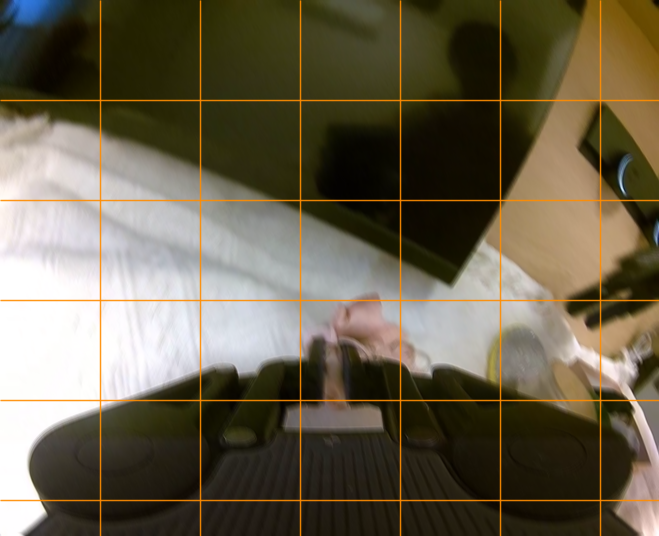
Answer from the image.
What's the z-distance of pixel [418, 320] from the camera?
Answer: around 28.8 cm
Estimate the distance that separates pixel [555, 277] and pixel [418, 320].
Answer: around 30.7 cm
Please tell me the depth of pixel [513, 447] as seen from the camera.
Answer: around 4.8 cm
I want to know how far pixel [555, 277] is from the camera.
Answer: around 40.4 cm
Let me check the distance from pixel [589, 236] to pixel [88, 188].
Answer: around 64.4 cm
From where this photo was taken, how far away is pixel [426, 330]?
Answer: around 28.5 cm
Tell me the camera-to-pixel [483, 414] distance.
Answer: around 6.2 cm
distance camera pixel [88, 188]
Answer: around 20.1 cm
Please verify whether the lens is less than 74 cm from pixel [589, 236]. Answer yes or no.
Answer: yes
